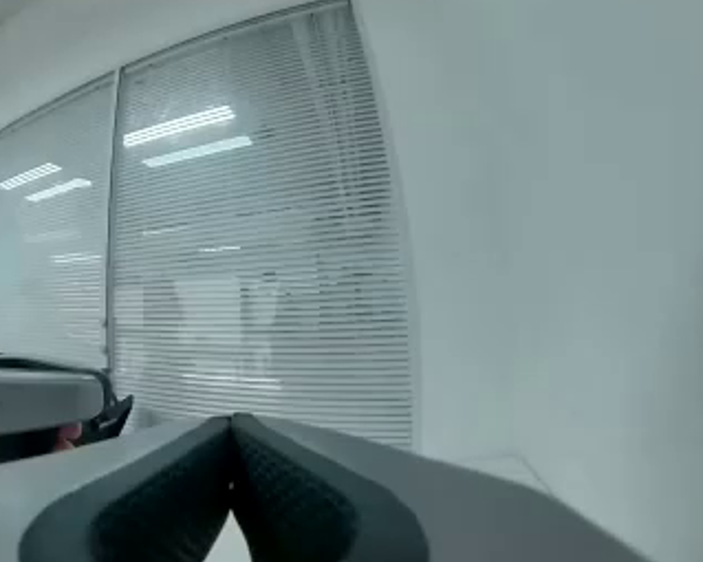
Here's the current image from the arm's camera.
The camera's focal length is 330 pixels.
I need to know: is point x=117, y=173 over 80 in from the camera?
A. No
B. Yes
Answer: A
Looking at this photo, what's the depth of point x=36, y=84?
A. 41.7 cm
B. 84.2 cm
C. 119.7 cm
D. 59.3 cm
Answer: C
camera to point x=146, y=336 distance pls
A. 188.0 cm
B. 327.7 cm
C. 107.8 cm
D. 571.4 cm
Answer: C
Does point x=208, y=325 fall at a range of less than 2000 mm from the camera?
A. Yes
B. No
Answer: A
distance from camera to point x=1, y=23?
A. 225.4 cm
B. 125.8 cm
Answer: B
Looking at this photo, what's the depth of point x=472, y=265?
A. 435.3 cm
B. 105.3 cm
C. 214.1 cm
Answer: B
